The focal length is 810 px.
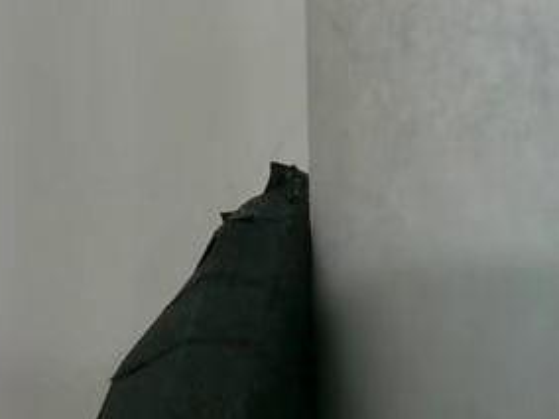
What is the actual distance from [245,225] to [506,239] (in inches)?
1.08

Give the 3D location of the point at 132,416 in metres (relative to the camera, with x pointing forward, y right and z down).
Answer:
(0.067, -0.011, 0.015)

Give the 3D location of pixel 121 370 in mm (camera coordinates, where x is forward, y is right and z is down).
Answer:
(72, -13, 13)

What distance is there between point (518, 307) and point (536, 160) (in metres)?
0.01

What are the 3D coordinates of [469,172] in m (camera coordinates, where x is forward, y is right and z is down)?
(0.067, 0.016, -0.003)

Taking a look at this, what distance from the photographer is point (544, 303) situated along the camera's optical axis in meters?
0.07

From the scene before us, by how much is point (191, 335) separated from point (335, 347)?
15 millimetres

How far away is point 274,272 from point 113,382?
16mm

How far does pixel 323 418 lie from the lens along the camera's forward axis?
0.265 ft

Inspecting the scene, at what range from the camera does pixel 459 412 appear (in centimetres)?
7.1

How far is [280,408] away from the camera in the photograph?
0.07 m

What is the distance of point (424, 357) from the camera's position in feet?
0.23

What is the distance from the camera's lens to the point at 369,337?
74 mm

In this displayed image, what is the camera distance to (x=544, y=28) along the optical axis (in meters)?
0.07

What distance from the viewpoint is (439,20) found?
0.218 feet

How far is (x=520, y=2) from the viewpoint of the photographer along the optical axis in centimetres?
6.5
